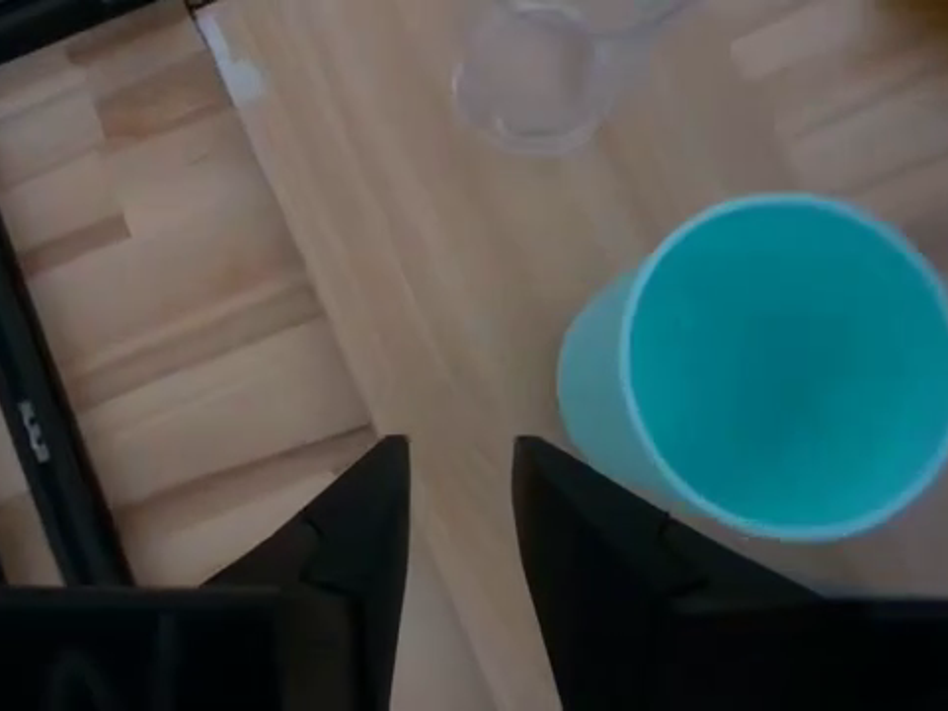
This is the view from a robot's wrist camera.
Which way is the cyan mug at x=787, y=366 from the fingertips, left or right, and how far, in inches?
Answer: 4.9 in right
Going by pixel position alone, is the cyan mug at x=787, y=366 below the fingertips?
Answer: no
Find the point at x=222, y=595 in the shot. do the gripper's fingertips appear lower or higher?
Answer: higher
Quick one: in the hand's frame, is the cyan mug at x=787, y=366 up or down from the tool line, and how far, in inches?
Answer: 0.9 in down
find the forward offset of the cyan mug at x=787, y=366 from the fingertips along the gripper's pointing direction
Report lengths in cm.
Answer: 11.3 cm
